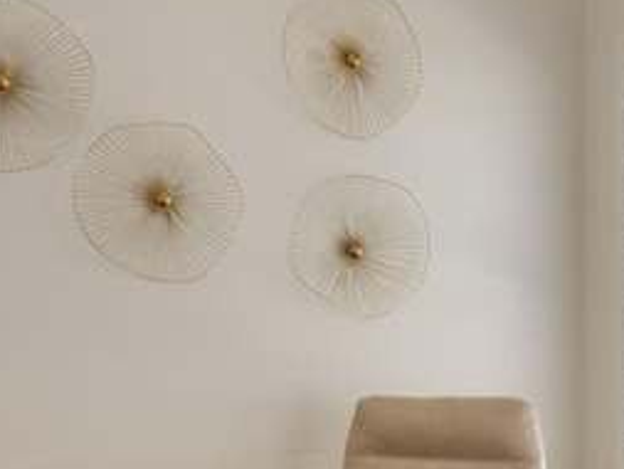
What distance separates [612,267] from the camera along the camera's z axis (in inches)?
149

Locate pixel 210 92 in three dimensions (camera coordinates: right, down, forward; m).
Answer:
(-0.35, -0.50, 3.58)

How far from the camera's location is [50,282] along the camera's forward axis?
11.1ft

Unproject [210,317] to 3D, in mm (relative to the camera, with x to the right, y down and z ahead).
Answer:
(-355, 298, 3510)

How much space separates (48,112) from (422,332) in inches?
61.3

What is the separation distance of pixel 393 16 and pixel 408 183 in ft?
2.11

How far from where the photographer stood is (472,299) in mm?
3813

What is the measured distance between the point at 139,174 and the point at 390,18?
1137 mm

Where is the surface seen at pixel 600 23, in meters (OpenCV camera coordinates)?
(1.17, -0.85, 3.93)

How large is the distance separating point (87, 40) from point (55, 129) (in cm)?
33

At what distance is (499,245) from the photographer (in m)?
3.87

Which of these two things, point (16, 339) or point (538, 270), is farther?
point (538, 270)

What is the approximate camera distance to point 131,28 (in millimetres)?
3520

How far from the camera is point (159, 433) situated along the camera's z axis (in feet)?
11.3

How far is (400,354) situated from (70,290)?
1225 millimetres

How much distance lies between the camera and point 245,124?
142 inches

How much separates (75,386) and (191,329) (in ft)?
1.42

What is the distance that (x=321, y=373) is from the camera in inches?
142

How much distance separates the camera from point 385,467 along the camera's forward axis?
3.21 metres
